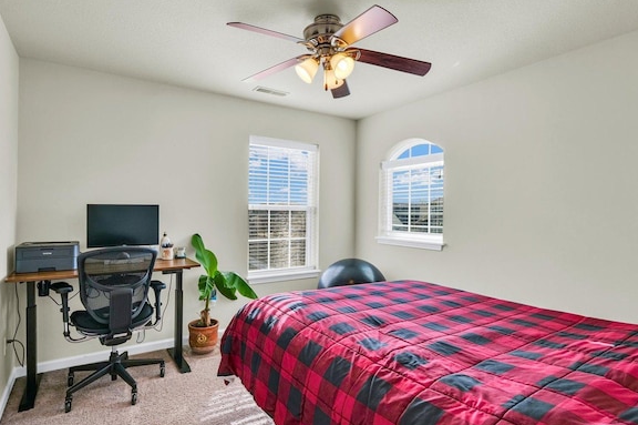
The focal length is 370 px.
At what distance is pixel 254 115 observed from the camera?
13.6ft

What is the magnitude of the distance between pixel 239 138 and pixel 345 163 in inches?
58.5

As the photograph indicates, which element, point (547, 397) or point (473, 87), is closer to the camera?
point (547, 397)

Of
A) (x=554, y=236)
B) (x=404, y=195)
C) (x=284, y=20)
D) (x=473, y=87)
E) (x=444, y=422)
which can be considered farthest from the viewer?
(x=404, y=195)

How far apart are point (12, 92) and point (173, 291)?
2.10 meters

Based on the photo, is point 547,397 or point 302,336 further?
point 302,336

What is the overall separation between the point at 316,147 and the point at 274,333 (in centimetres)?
304

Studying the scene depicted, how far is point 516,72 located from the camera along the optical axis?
10.2 feet

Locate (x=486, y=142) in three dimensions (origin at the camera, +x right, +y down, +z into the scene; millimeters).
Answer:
(1546, -645, 3392)

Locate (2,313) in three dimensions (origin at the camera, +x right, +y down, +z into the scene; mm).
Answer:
(-2217, 705, 2607)

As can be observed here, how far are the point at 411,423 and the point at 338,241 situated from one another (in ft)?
12.1

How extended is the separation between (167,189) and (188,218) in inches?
13.8

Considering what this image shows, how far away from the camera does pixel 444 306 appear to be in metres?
2.27

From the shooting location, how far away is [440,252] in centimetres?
382

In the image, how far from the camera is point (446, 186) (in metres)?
3.76

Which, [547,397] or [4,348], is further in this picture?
[4,348]

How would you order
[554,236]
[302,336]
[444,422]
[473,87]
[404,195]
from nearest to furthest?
[444,422] → [302,336] → [554,236] → [473,87] → [404,195]

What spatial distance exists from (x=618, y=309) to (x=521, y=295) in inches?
26.8

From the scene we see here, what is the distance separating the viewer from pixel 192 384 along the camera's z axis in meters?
2.88

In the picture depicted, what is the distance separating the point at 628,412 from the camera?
1071 mm

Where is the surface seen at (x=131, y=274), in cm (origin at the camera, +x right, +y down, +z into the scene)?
(-137, 45, 271)

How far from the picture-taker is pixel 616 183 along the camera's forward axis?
2.55 metres

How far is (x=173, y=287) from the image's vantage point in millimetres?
3692
